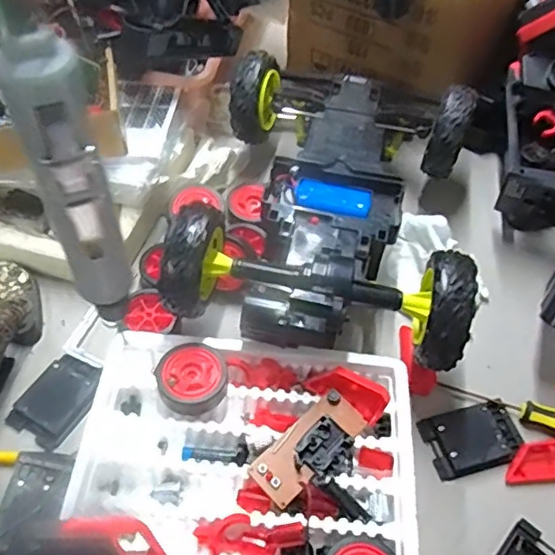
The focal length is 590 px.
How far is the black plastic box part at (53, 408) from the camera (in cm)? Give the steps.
Edge pixels: (101, 368), (36, 441)
True size ~ 8.4 cm
Size in pixels = sqrt((101 - 36)**2 + (441 - 368)**2) = 98 px
Distance = focal length * true size / size in pixels = 590 * 8.4 / 98 = 50.6 cm
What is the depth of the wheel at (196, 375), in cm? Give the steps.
Edge pixels: (155, 378), (228, 378)
True size ~ 5.9 cm
Size in pixels = 228 - 155 = 73 px
Distance = focal length * true size / size in pixels = 590 * 5.9 / 73 = 47.7 cm
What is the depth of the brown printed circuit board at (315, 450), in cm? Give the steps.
Edge pixels: (267, 496), (357, 411)
True size ~ 9.6 cm
Size in pixels = sqrt((357 - 267)**2 + (496 - 411)**2) = 124 px
Distance = focal length * true size / size in pixels = 590 * 9.6 / 124 = 45.7 cm
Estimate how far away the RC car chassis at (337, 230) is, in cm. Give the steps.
Edge pixels: (171, 219), (478, 307)
True size ~ 30.1 cm
Size in pixels = sqrt((478 - 171)**2 + (307 - 219)**2) = 319 px
Distance = focal length * true size / size in pixels = 590 * 30.1 / 319 = 55.7 cm
